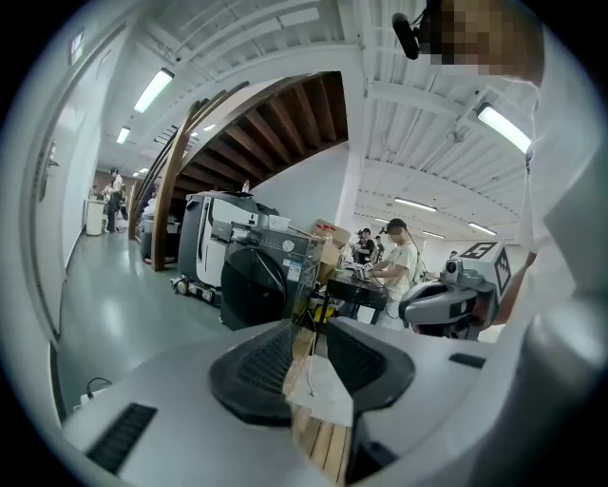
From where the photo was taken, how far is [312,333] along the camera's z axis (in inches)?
49.81

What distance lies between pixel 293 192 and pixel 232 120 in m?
1.364

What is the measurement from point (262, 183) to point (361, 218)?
3616mm

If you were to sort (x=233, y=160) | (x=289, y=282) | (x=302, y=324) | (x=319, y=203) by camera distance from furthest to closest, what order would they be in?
(x=319, y=203)
(x=233, y=160)
(x=302, y=324)
(x=289, y=282)

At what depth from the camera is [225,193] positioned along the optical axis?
1.188 meters

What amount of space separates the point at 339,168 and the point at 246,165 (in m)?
1.455

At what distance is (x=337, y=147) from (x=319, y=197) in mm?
915

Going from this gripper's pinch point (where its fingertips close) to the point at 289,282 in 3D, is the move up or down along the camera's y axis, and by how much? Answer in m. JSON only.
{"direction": "down", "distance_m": 0.156}

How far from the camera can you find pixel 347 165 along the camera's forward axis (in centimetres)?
208.7

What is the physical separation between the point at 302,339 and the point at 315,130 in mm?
2521

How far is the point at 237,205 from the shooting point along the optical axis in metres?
1.159

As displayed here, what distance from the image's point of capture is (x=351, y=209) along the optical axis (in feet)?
9.312

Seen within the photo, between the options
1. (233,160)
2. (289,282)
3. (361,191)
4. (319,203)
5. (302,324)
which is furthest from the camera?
(361,191)

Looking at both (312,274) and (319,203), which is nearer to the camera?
(312,274)

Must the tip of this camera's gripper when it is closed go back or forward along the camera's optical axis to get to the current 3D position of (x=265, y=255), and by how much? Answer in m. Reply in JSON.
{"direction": "forward", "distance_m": 0.702}

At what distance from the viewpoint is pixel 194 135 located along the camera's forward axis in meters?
1.311

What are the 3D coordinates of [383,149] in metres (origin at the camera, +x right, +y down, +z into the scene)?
(1.356, -1.668, 2.056)

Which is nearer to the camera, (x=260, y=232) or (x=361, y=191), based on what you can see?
(x=260, y=232)

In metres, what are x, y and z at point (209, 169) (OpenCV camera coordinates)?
(-1.426, -1.115, 1.744)

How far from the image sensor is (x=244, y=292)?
84.1 centimetres

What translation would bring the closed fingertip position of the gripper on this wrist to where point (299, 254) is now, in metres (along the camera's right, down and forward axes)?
(-0.041, -0.002, 0.664)

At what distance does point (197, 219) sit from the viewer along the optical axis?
1.119 metres

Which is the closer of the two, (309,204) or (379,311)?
(379,311)

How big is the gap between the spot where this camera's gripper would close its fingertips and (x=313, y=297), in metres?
1.574

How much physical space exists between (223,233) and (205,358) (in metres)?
0.826

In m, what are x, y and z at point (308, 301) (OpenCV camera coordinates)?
(0.023, 0.532, 1.302)

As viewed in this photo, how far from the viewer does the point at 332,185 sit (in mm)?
2161
